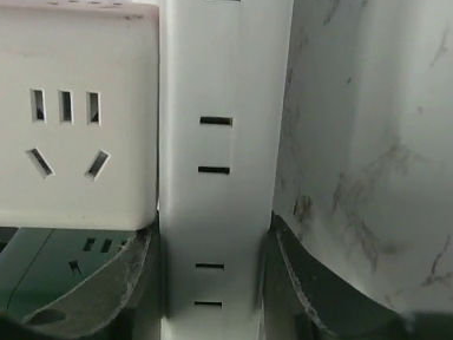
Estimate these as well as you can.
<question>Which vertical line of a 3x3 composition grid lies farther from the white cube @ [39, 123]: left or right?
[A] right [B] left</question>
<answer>[A] right</answer>
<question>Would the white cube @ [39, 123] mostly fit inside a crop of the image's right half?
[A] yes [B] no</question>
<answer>[B] no</answer>
